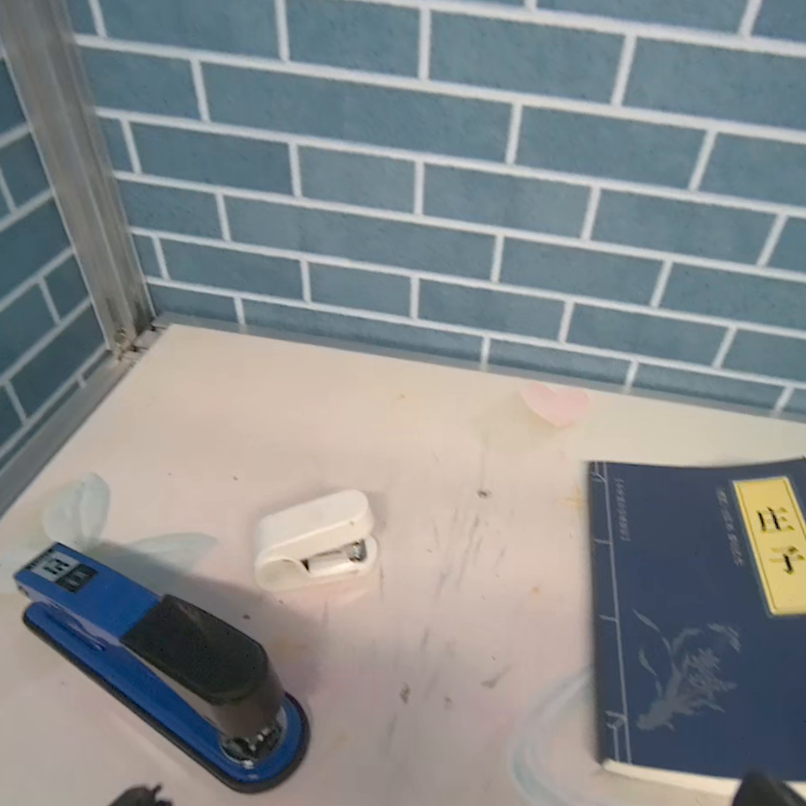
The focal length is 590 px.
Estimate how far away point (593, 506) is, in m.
0.360
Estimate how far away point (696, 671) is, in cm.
28.4
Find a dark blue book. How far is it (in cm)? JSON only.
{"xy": [745, 657], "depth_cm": 28.5}
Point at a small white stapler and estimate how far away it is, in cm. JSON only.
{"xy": [315, 543], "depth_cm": 30.1}
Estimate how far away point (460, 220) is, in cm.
43.2
